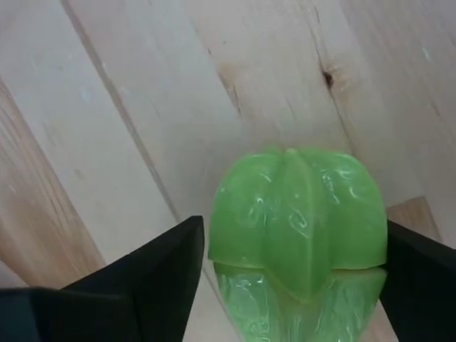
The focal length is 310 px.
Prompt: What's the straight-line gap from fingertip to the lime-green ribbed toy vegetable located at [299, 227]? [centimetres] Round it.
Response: About 3 centimetres

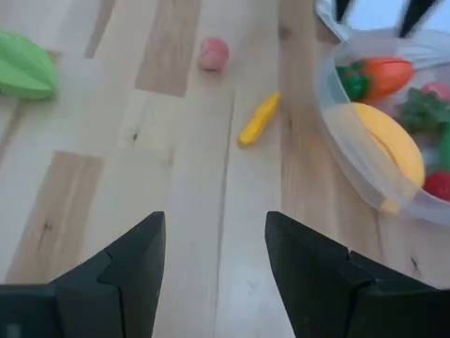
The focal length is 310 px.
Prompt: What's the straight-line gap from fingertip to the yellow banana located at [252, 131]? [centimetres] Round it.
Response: About 16 centimetres

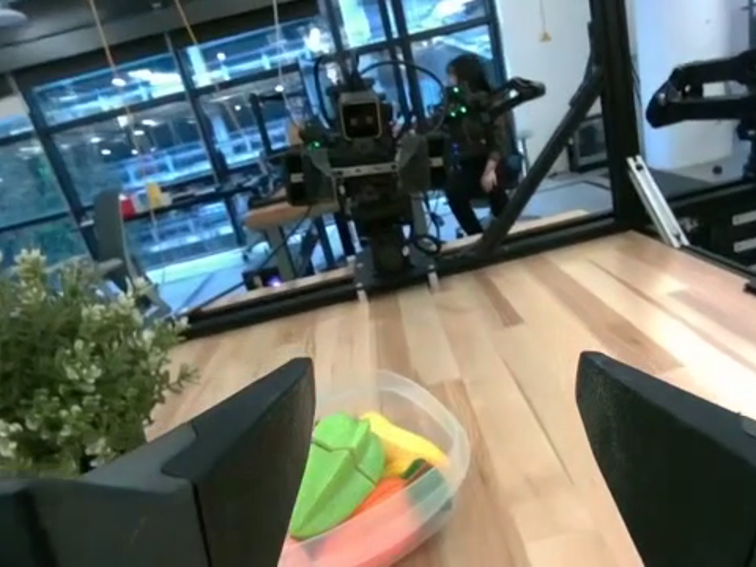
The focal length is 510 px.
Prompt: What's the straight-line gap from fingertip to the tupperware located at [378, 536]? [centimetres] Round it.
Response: About 21 centimetres

